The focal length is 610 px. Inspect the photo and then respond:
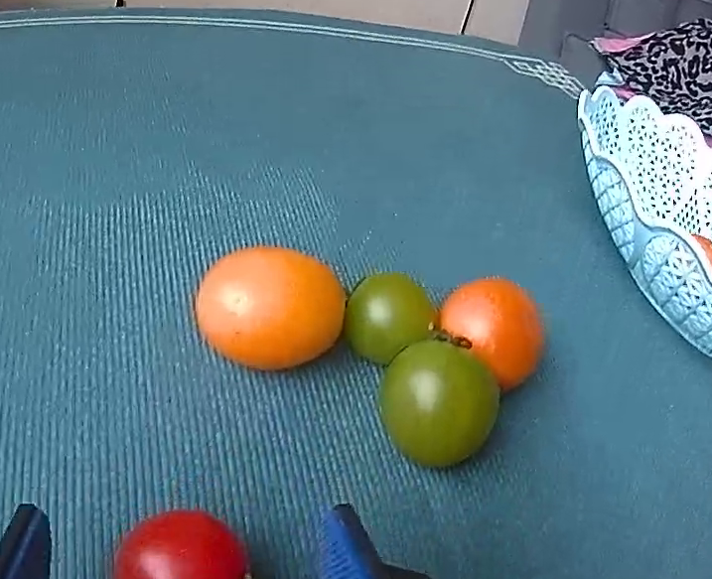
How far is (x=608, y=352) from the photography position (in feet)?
0.819

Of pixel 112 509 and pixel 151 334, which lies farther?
pixel 151 334

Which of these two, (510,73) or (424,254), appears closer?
(424,254)

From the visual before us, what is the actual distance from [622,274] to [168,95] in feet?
0.831

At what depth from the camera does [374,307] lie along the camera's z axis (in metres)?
0.188

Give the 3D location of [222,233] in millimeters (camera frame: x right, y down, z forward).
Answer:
(-49, -21, 226)

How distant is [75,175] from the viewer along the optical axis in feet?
0.751

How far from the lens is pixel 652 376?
24.8cm

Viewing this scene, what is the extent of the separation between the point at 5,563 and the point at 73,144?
0.212 metres

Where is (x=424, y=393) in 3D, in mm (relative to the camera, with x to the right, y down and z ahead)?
(19, 27, 160)

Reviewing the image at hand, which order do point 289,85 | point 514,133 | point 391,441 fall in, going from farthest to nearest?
1. point 514,133
2. point 289,85
3. point 391,441

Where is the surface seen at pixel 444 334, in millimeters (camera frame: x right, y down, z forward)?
(28, 13, 190)

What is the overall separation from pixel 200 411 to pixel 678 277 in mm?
200

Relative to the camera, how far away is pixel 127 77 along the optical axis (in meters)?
0.309

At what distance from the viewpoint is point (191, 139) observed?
0.273m

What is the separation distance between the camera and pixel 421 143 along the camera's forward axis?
13.22 inches

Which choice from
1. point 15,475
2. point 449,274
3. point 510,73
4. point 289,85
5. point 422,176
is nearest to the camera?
point 15,475

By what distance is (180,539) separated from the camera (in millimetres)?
112

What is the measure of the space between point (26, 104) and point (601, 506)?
0.303 meters

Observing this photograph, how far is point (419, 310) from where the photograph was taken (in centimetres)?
19.1

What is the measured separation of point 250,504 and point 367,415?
4.9 centimetres

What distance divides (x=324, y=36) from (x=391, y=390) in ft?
1.153

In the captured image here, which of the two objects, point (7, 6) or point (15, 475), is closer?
point (15, 475)
